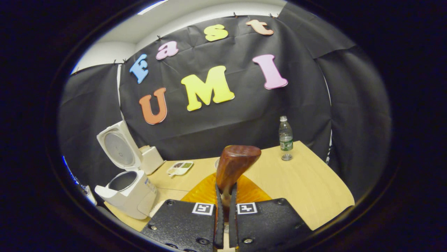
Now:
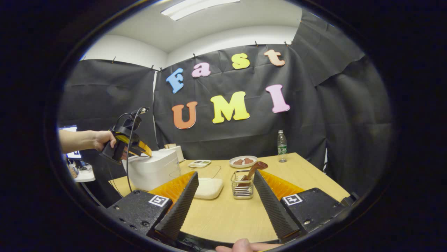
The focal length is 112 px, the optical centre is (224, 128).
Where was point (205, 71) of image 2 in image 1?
[172, 50]
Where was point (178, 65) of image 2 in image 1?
[141, 52]
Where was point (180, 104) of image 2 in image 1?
[147, 95]
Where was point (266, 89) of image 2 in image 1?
[254, 60]
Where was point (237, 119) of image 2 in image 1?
[219, 101]
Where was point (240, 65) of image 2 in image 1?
[216, 37]
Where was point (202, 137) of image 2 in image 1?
[178, 131]
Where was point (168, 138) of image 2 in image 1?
[143, 138]
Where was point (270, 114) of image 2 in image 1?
[262, 91]
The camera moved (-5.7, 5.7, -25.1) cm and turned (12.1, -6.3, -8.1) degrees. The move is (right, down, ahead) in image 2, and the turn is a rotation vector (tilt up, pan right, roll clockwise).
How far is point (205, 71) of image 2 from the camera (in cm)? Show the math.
Match in image 1: (172, 50)
Lens distortion: too large to triangulate
Depth ≈ 113.1 cm
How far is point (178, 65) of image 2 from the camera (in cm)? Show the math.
Match in image 1: (141, 52)
Lens distortion: too large to triangulate
Depth ≈ 119.1 cm
